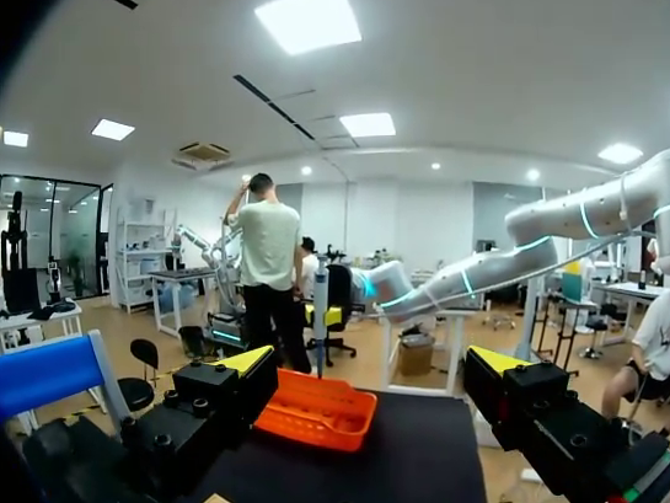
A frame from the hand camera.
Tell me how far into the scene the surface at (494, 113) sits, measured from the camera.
Approx. 7.1ft.
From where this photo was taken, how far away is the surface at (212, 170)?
Approx. 14.5ft.
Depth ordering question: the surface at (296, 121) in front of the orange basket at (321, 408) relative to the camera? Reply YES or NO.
NO.
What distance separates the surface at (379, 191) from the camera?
Approx. 16.9ft.
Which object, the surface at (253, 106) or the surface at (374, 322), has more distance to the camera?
The surface at (374, 322).
